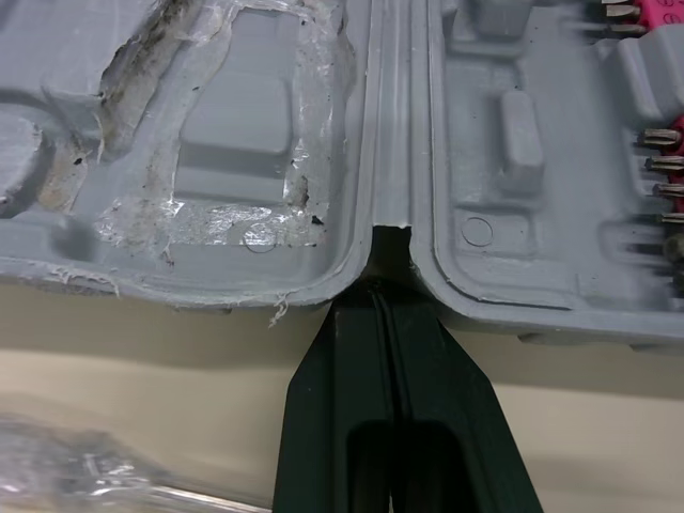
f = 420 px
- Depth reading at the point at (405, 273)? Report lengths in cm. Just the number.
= 8
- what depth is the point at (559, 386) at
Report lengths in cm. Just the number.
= 9
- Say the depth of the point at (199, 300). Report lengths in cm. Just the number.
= 9
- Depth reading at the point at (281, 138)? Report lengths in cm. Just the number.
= 10
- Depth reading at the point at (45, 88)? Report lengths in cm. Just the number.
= 10
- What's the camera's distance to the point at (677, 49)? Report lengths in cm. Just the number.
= 11
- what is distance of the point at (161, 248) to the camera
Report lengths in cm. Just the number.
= 9
